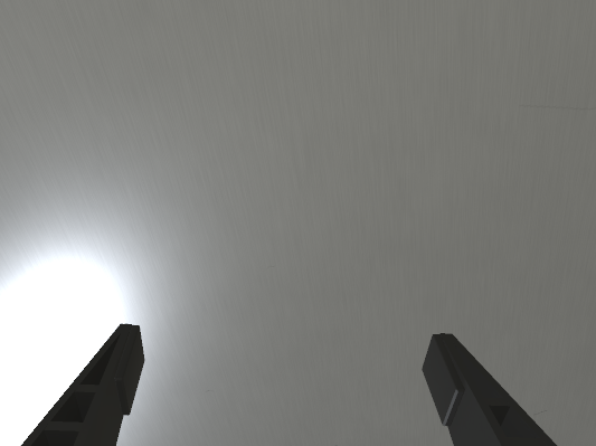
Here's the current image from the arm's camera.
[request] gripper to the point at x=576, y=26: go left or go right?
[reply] Right.
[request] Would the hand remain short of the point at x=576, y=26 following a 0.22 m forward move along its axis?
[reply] No.
